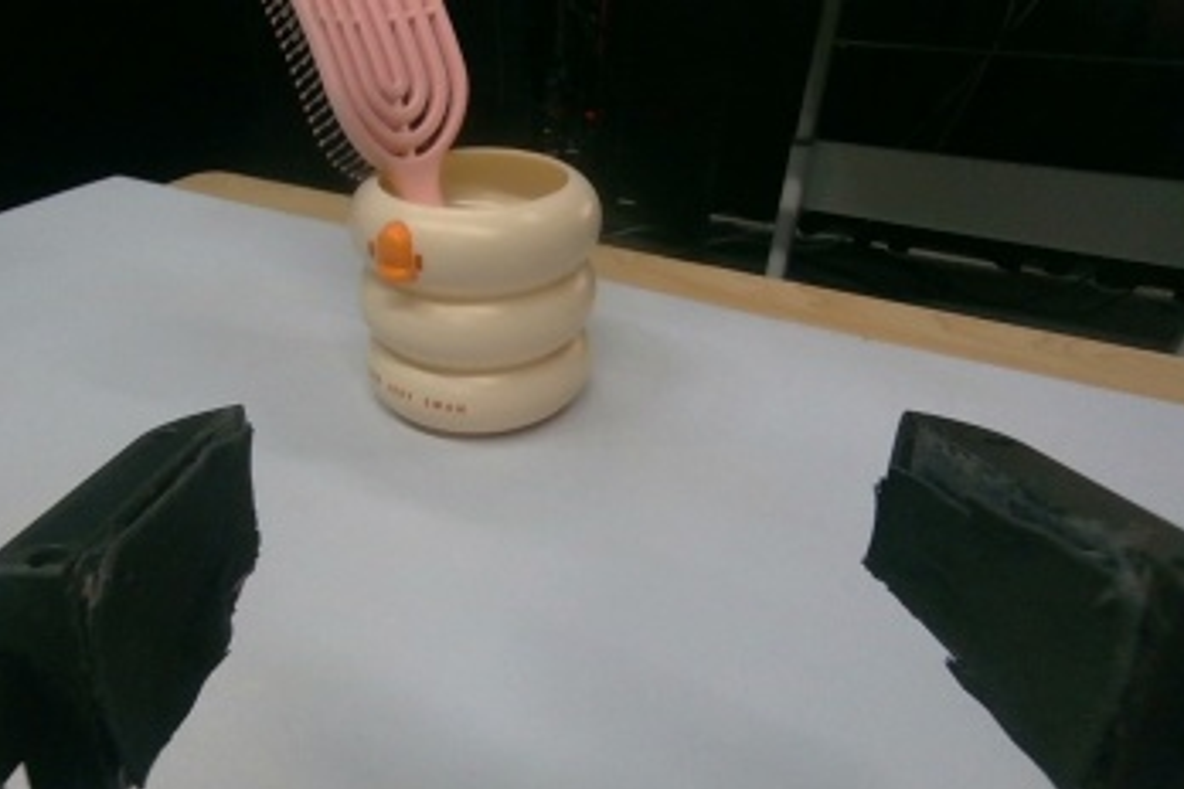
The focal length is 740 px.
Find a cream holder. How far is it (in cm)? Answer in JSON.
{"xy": [478, 290], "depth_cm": 27.6}
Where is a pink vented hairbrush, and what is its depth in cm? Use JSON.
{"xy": [372, 49], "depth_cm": 28.2}
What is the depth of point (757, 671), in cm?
21.9
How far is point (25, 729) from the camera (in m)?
0.064
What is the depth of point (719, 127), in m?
1.592
